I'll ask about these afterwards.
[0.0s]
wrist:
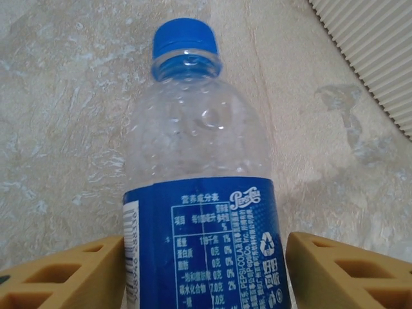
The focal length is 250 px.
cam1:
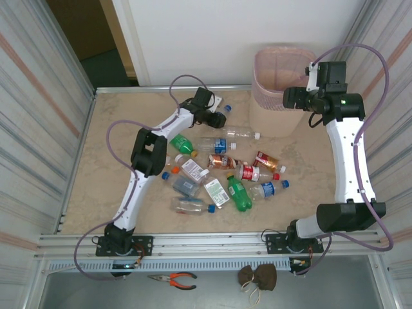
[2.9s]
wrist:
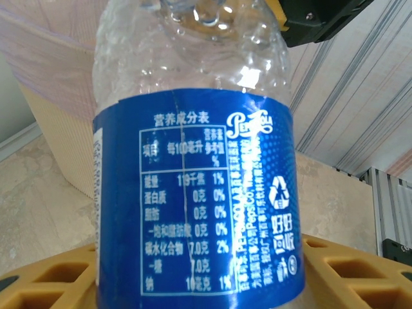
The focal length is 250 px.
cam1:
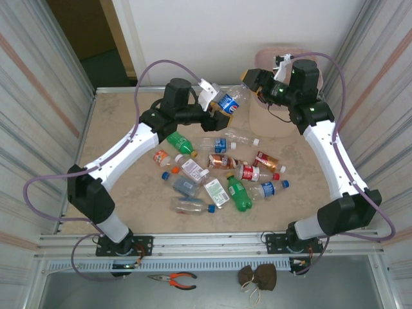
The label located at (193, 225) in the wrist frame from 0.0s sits 7.0 cm from the camera.
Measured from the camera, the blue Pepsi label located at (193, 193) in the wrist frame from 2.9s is 5.3 cm away.
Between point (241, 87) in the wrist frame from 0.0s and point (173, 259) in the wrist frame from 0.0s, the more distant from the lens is point (241, 87) in the wrist frame from 0.0s.
